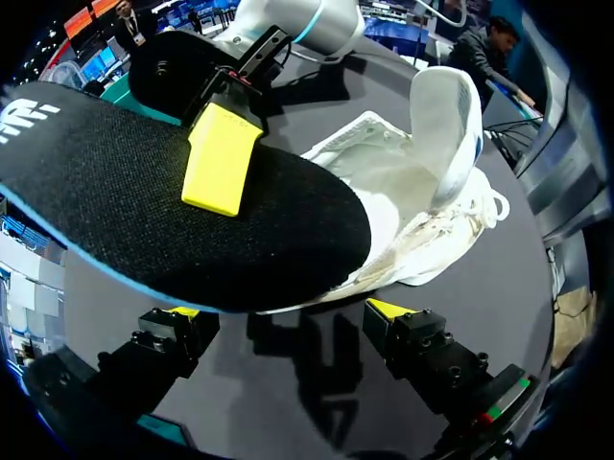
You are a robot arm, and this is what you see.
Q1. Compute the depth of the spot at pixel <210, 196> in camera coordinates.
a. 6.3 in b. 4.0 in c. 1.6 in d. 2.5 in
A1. d.

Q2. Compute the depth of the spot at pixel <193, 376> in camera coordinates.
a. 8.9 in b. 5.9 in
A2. b.

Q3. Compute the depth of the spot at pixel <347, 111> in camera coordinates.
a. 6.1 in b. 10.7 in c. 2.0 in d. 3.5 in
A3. b.

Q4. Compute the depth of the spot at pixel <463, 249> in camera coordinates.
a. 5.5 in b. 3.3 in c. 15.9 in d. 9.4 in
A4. a.

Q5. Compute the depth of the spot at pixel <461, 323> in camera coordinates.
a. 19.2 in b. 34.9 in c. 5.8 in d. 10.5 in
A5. c.

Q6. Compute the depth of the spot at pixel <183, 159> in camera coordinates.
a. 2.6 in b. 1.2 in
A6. a.

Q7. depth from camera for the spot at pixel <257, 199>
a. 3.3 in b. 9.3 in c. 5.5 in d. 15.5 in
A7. a.

